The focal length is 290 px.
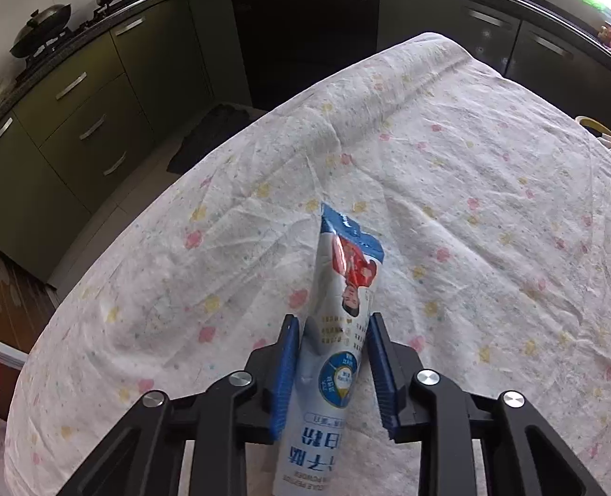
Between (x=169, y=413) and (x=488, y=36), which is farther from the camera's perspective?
(x=488, y=36)

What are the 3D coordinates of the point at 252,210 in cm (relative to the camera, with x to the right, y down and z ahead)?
(-2.6, -1.8, 13.9)

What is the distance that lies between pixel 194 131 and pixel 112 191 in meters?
0.530

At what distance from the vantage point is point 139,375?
0.107m

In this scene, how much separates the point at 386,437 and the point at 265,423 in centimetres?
6.5

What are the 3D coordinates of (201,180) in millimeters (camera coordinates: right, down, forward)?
(-60, -39, 155)

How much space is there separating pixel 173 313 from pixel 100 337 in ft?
0.136

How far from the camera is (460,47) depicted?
0.250 metres

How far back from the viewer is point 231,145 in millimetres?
191

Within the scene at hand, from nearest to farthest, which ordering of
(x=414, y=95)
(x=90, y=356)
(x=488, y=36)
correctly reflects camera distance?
(x=90, y=356)
(x=414, y=95)
(x=488, y=36)

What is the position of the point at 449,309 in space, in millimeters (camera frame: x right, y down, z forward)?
(68, 29, 124)

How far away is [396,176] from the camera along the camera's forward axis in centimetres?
16.7

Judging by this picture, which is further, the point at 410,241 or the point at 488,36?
the point at 488,36

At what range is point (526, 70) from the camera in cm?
49.5

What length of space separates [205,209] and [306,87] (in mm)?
1089

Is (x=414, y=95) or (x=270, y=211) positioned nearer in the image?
(x=270, y=211)

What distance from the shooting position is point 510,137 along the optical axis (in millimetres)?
186

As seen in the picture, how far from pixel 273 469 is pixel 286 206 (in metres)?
0.128

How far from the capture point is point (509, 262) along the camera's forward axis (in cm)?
13.2

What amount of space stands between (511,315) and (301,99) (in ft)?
0.629

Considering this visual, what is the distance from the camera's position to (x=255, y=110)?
1.307m

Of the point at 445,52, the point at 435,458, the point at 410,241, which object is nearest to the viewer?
the point at 435,458

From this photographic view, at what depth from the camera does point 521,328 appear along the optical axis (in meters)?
0.113
